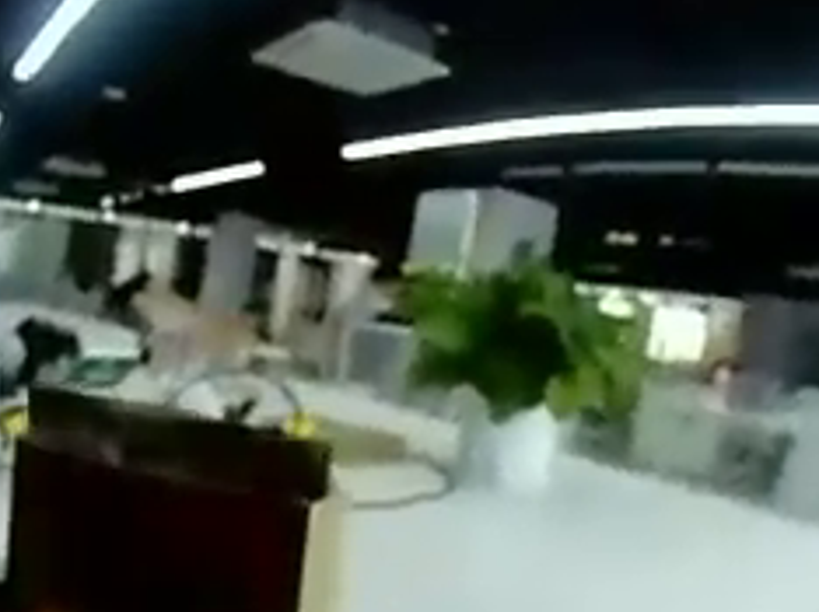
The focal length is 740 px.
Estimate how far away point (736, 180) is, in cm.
545.9
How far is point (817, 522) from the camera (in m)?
1.150
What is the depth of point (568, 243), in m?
6.161
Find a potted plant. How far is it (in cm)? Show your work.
Pixel: (509, 333)
Opposite edges: (423, 387), (642, 363)
Span in the image = √((642 - 423)² + (387 - 363)²) = 220 px
True span ≈ 30.0 cm
Distance from the camera = focal length · true span / span in the image = 740 · 30.0 / 220 = 100.9 cm
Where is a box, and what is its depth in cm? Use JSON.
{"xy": [166, 533], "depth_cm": 20.9}
